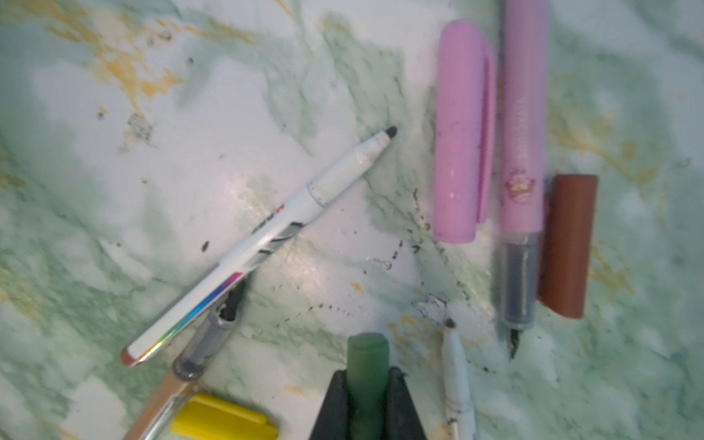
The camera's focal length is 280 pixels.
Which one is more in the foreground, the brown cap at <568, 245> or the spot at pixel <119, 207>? brown cap at <568, 245>
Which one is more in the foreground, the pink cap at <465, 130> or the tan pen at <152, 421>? pink cap
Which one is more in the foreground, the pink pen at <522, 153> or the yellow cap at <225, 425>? pink pen
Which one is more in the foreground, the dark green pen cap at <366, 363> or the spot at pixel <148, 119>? dark green pen cap at <366, 363>
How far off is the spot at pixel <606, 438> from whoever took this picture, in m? 0.103
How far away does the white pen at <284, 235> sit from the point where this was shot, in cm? 9.6
